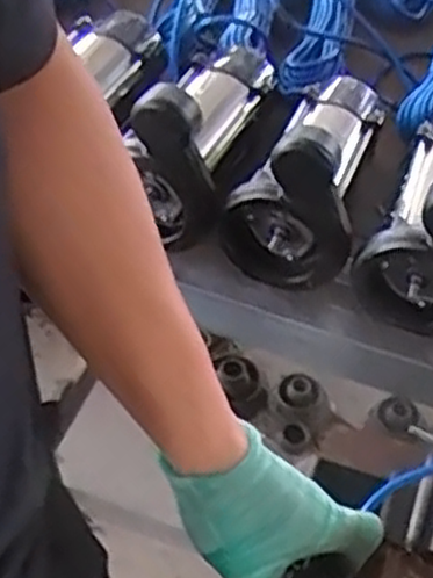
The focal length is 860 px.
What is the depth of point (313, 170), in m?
0.77
